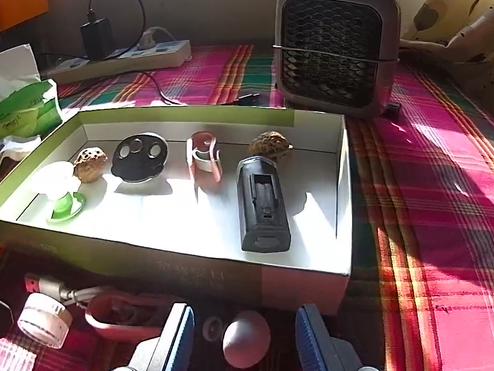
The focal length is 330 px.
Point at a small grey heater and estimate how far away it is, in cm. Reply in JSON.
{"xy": [332, 45], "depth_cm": 24.7}
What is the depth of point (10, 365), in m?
0.139
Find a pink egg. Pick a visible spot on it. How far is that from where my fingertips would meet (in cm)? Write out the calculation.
Where the fingertips would meet: pixel (243, 321), depth ≈ 12.9 cm
Pink egg: pixel (247, 337), depth ≈ 12.9 cm
Ahead = object depth - fingertip depth = 12.9 - 12.9 = 0.0 cm
Right of the fingertips ≈ 0.2 cm
Down from the fingertips ≈ 0.7 cm
Distance = √(ahead² + right² + down²) = √(0.0² + 0.2² + 0.7²) = 0.7 cm
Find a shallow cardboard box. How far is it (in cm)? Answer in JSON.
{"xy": [297, 281], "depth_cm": 13.7}
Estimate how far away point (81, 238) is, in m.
0.152
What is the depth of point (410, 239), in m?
0.187
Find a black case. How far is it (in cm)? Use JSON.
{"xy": [264, 204], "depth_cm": 18.1}
